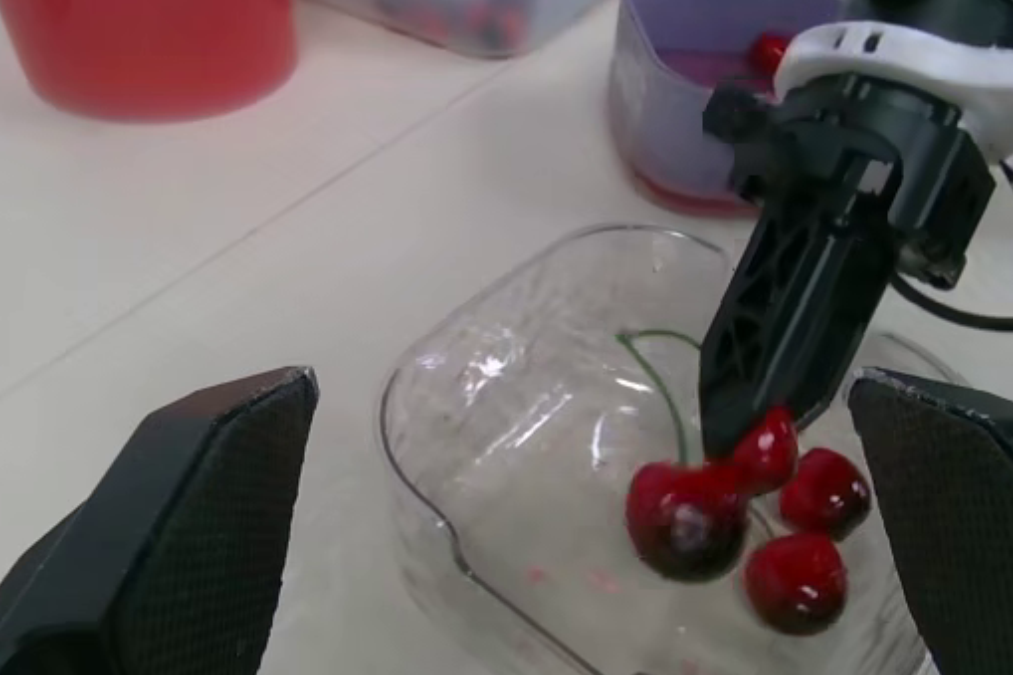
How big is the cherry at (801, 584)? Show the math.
Real span: about 3.0 cm
Endpoints: (745, 584), (846, 584)
Span in the image = 846 - 745 = 101 px
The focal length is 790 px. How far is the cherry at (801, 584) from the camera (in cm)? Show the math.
Depth = focal length * real span / span in the image = 790 * 3.0 / 101 = 23.5 cm
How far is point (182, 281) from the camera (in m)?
0.35
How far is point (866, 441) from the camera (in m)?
0.10
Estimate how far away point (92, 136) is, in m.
0.43
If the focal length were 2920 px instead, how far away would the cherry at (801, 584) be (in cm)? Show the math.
Depth = focal length * real span / span in the image = 2920 * 3.0 / 101 = 86.7 cm
